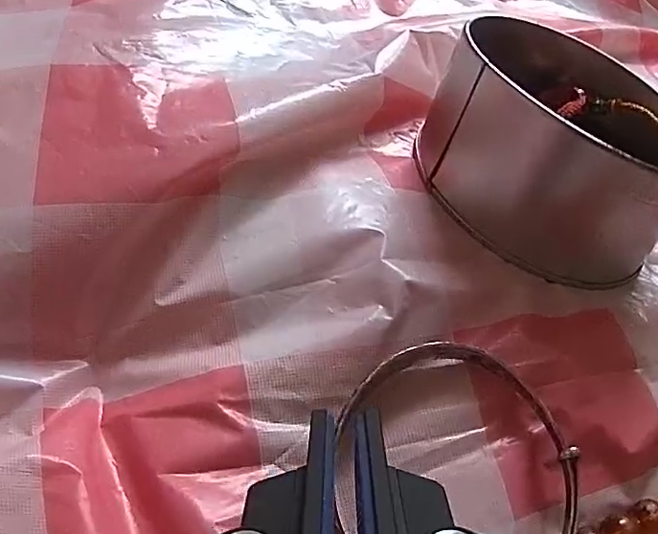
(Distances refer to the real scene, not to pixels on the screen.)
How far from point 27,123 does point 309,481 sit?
126 mm

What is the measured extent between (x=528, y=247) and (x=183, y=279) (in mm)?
104

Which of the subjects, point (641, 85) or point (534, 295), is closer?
point (534, 295)

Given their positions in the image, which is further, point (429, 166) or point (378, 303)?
point (429, 166)

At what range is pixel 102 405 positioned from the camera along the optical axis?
0.440 feet

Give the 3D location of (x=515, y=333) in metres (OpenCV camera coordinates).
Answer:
(0.052, 0.018, 0.158)

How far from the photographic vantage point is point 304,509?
0.09m

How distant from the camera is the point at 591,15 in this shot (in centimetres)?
34.9

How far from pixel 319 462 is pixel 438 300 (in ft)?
0.23

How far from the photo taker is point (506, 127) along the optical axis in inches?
6.49

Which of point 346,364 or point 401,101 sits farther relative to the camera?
point 401,101

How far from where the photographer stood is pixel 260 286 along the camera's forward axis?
0.16 meters

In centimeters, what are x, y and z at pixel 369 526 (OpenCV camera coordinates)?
(0.6, 4.0, 8.5)

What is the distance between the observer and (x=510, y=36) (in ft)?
0.69

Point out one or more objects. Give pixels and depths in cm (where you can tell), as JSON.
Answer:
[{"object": "silver bangle", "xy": [492, 386]}, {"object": "round metal tin", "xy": [559, 166], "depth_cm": 15.8}]

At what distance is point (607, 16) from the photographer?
0.36 metres

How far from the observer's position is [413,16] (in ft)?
0.82

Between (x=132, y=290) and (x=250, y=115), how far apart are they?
6.5cm
